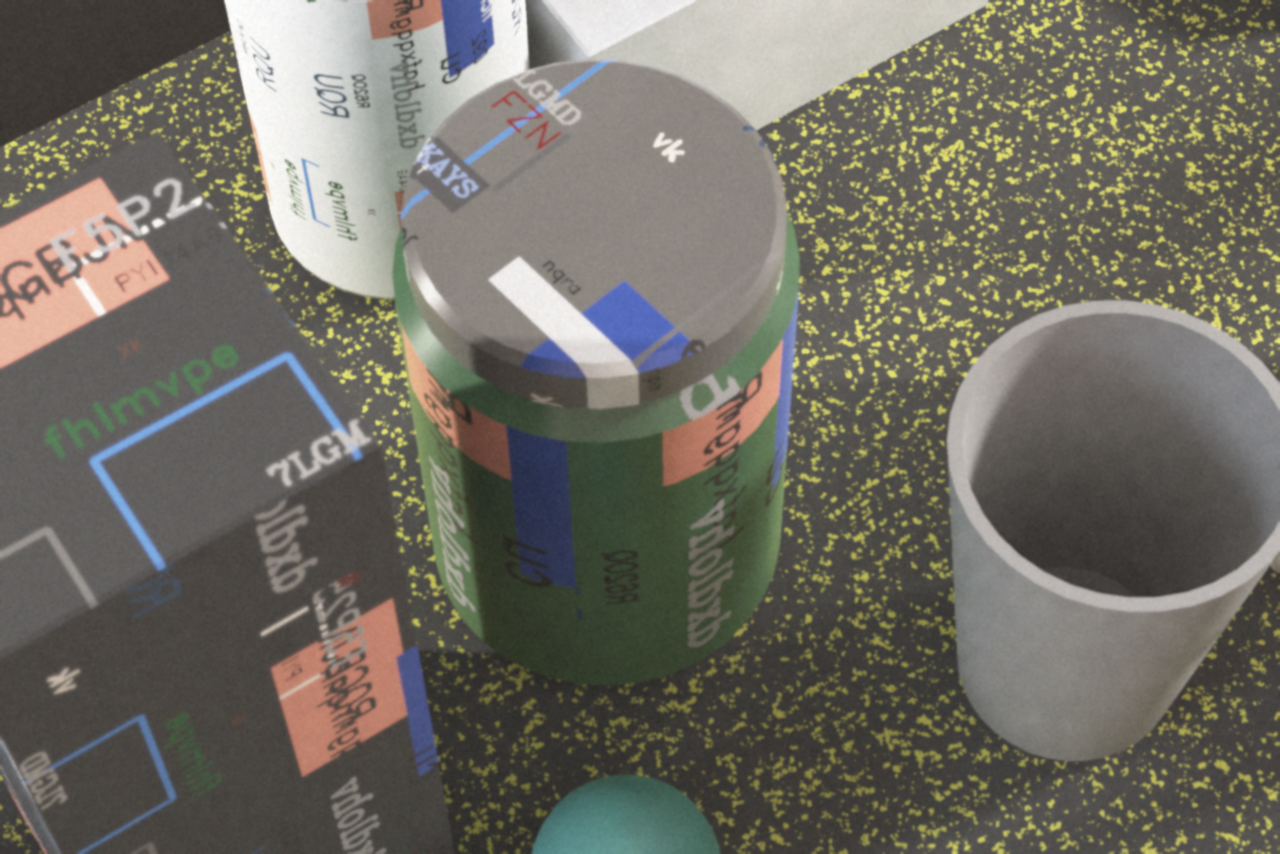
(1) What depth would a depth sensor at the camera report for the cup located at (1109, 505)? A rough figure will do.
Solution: 61 centimetres.
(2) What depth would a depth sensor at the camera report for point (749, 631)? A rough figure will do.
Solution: Maybe 63 centimetres.
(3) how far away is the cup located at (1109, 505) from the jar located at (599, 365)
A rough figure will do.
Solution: ~15 centimetres
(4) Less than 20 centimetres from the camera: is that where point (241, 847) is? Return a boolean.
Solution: false
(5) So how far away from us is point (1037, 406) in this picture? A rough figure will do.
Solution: Somewhere near 58 centimetres.
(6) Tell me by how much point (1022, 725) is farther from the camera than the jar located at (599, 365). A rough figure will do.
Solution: Roughly 9 centimetres farther from the camera.
